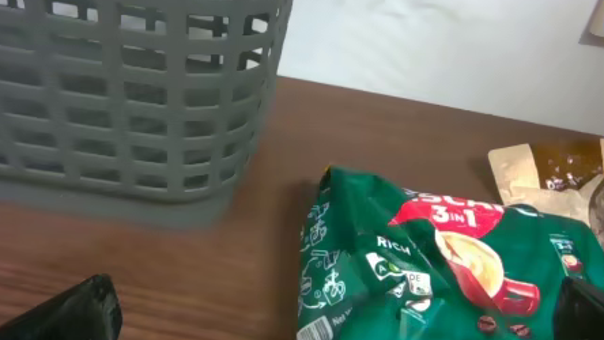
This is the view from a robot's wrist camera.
Does the green packet at (433, 271) lie left or right of the jaws? -> right
How far in the gripper's pointing direction does the green packet at (433, 271) lie beyond the fingertips? -> 130 millimeters
